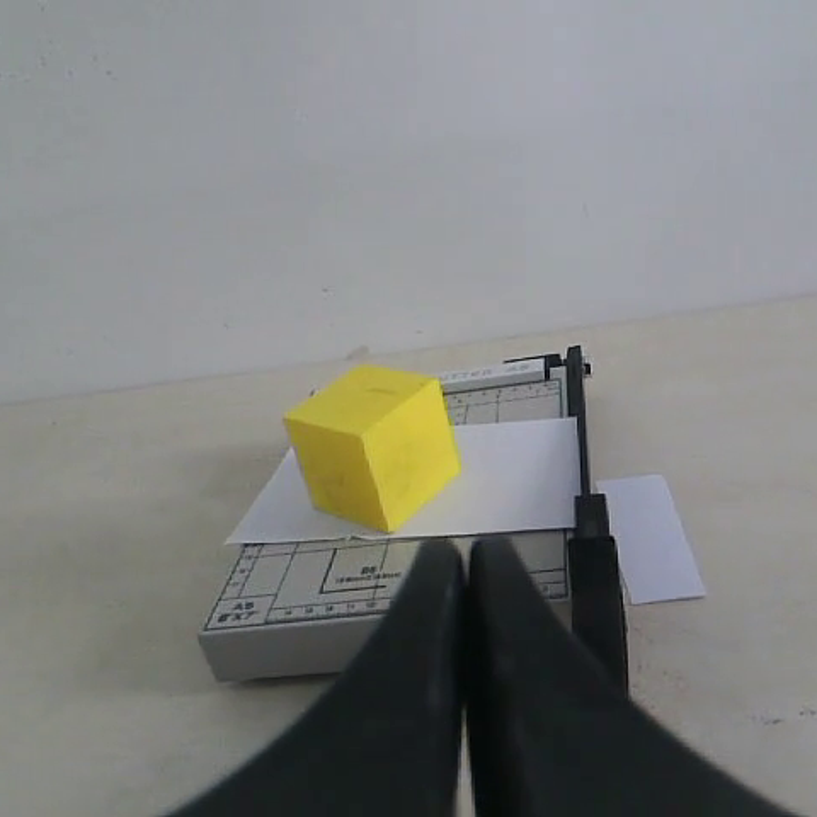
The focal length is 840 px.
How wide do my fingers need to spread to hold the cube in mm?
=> 85 mm wide.
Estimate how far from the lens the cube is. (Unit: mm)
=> Depth: 415 mm.
